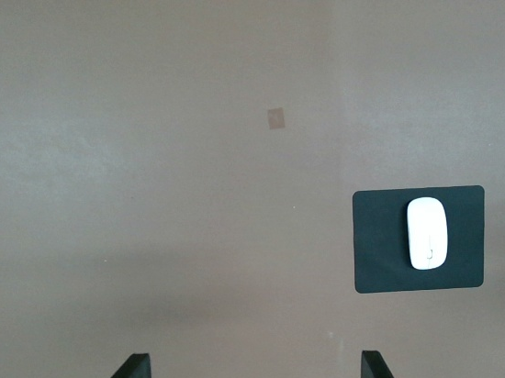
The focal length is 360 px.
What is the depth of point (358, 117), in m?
0.536
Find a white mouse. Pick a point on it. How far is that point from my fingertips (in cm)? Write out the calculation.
Where the fingertips would meet: at (257, 358), depth ~ 16.4 cm
White mouse: at (427, 217), depth ~ 53.6 cm
Forward = object depth - fingertip depth = 53.6 - 16.4 = 37.2 cm
Right of the fingertips ~ 23.3 cm
Down from the fingertips ~ -7.2 cm
Straight-line distance = sqrt(forward**2 + right**2 + down**2) = sqrt(37.2**2 + 23.3**2 + (-7.2)**2) = 44.5 cm
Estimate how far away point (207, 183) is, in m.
0.545
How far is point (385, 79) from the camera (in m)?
0.530
